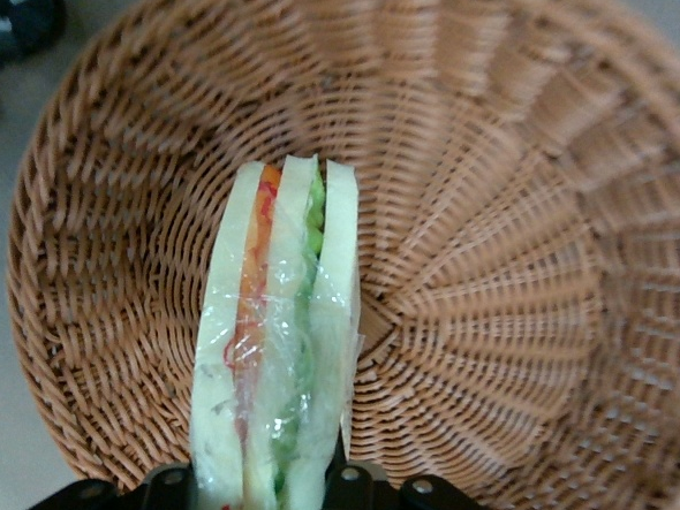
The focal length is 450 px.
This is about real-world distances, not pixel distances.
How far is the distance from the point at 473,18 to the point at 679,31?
0.093 m

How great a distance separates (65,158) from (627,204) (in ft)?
0.710

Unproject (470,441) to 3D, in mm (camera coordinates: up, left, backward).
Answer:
(-91, -64, -216)

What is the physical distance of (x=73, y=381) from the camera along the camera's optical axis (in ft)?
0.667

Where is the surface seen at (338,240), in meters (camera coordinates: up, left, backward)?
(0.005, 0.001, -0.156)

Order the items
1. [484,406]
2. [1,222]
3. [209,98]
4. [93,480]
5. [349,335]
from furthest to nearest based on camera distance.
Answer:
[1,222] → [484,406] → [209,98] → [349,335] → [93,480]

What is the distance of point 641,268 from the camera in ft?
0.571

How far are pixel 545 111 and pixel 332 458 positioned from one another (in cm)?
14.3

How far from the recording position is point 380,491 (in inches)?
4.46

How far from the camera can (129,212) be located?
206mm

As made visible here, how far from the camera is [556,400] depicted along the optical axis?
205mm

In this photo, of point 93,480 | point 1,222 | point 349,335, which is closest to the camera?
point 93,480

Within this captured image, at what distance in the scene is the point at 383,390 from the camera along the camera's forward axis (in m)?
0.216

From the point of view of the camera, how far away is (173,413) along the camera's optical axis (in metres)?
0.234

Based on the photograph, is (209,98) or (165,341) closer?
(209,98)

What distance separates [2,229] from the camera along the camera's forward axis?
9.77 inches

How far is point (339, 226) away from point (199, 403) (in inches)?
2.90

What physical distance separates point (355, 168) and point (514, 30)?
0.079 m

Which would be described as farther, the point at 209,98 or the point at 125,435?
the point at 125,435

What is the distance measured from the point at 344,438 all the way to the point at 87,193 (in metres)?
0.144

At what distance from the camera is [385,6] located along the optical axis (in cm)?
15.6

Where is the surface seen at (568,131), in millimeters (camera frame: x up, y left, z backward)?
(46, -85, -167)
